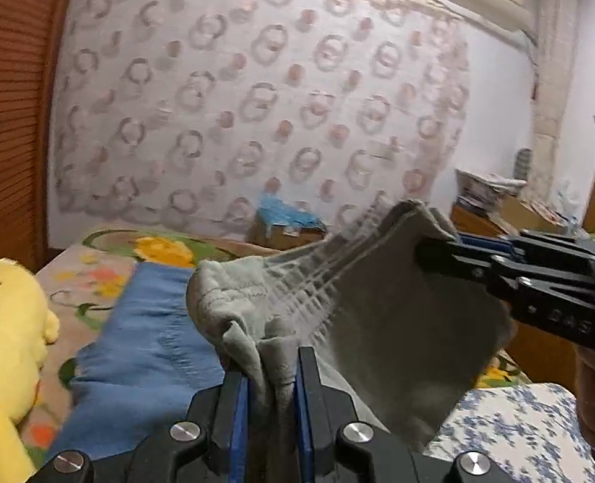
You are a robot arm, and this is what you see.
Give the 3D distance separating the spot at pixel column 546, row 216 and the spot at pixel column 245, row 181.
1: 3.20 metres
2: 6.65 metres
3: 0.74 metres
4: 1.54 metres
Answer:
4
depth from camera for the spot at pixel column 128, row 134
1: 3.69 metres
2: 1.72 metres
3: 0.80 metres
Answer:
2
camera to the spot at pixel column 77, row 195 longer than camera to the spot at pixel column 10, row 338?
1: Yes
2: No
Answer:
1
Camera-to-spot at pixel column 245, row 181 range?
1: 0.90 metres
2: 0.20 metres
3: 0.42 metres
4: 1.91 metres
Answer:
4
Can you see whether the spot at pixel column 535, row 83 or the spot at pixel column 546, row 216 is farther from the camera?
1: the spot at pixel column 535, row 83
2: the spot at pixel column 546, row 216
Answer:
1
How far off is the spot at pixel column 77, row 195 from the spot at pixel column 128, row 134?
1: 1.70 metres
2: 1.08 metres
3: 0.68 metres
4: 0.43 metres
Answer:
4
